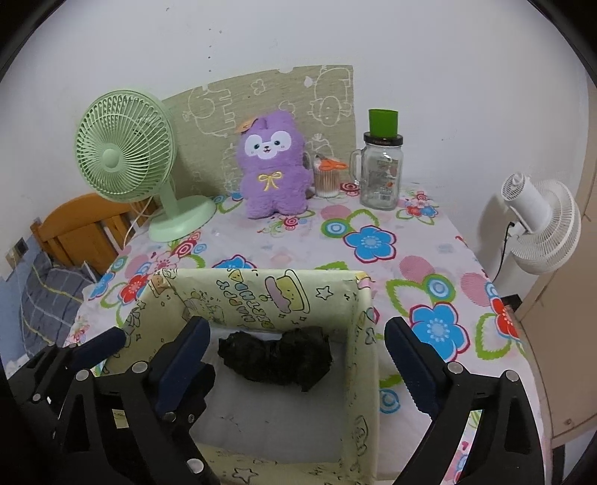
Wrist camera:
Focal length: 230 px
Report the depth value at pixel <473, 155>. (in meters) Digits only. 0.43
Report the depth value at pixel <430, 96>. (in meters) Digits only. 0.36
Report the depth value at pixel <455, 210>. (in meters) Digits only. 0.54
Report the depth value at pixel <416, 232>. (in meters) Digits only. 0.34
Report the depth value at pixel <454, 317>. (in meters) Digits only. 0.22
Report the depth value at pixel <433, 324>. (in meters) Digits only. 0.22
